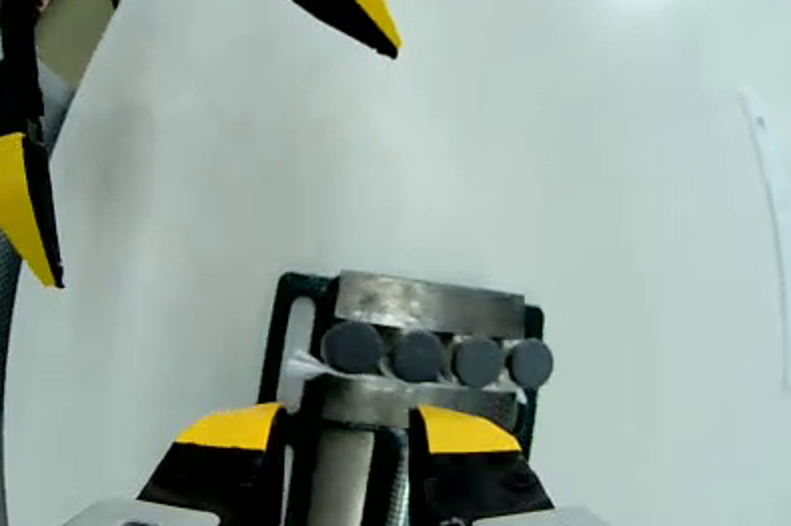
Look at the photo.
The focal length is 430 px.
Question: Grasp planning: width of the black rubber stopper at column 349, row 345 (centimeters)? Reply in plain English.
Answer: Close to 2.1 cm.

